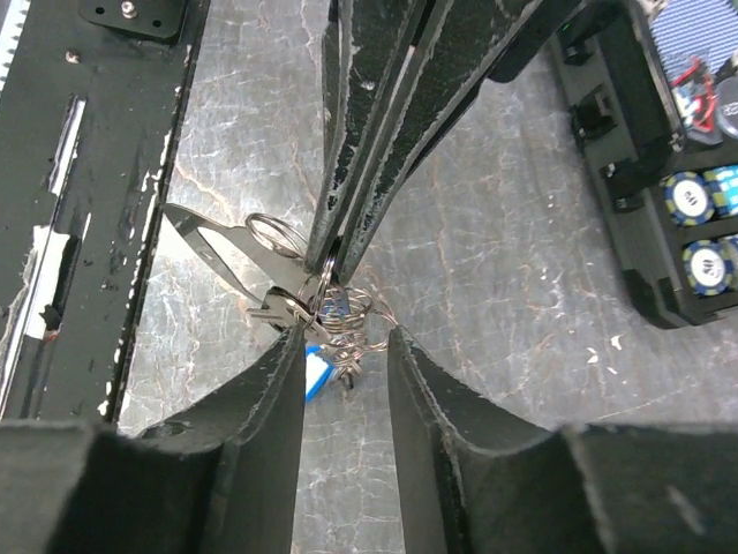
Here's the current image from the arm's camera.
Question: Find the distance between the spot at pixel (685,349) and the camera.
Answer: About 0.403 meters

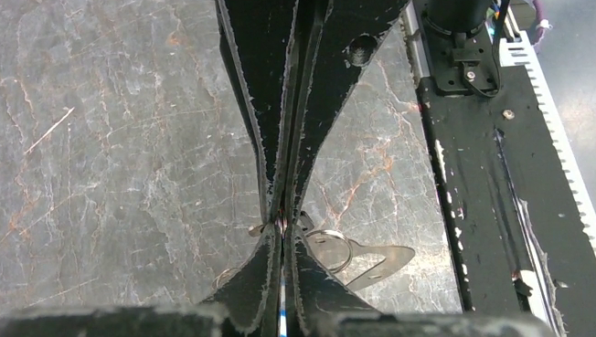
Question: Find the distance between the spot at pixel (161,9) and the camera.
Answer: About 0.485 meters

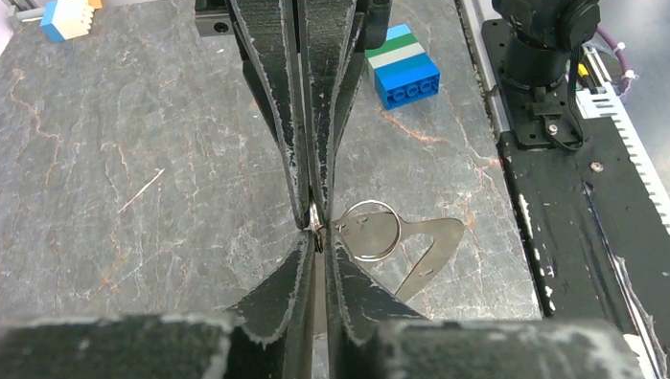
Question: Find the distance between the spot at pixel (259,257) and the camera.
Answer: About 0.399 meters

